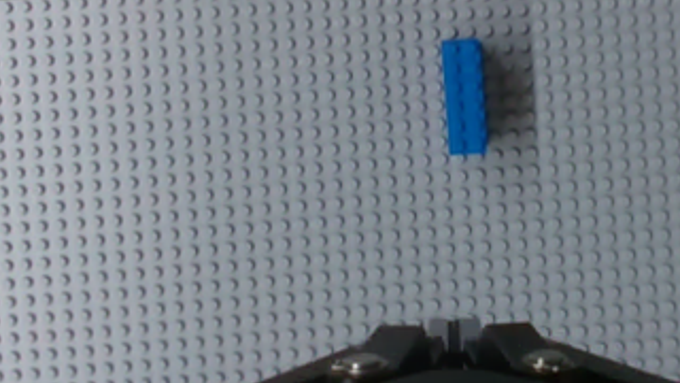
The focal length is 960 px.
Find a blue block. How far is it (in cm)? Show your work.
Pixel: (464, 88)
Opposite edges: (461, 39), (468, 153)
Apparent size = sqrt((468 - 461)**2 + (153 - 39)**2) = 114 px
Physical size ~ 4.7 cm
Distance from the camera = focal length * physical size / apparent size = 960 * 4.7 / 114 = 39.6 cm
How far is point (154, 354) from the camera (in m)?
0.41
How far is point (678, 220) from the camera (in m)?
0.42
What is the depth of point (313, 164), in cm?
41.6
